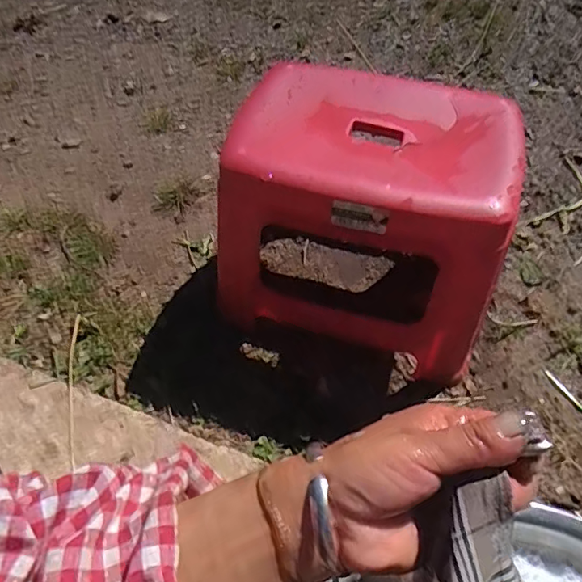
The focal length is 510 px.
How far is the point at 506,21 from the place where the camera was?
1.209 meters

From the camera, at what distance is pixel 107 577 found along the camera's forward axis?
8.86 inches

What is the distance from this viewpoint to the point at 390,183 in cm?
49.1

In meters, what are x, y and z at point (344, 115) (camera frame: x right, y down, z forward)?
(0.059, -0.193, 0.563)

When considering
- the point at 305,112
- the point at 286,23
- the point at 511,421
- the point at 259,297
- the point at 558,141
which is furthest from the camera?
the point at 286,23

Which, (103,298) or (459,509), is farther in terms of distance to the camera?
(103,298)

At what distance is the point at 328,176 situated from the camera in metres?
0.497

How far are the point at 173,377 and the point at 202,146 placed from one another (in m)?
0.495

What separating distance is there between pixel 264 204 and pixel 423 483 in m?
0.359

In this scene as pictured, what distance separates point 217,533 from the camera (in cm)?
23.3

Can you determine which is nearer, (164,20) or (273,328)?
(273,328)

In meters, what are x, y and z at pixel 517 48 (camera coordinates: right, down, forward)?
(0.506, -0.542, 1.141)

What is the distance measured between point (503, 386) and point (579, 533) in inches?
10.28

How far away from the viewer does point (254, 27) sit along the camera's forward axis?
126.9 cm

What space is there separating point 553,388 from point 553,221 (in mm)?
307

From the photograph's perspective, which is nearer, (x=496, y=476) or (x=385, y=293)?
(x=496, y=476)

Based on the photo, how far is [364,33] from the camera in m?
1.209

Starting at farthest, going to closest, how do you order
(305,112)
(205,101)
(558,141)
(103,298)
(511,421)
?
(205,101) > (558,141) > (103,298) > (305,112) > (511,421)

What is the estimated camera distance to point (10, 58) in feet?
3.973

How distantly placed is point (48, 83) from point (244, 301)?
31.93 inches

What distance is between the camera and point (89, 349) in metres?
0.669

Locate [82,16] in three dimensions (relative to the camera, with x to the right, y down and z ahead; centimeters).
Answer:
(-53.8, -70.9, 132.2)

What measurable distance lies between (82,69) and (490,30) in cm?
96.3
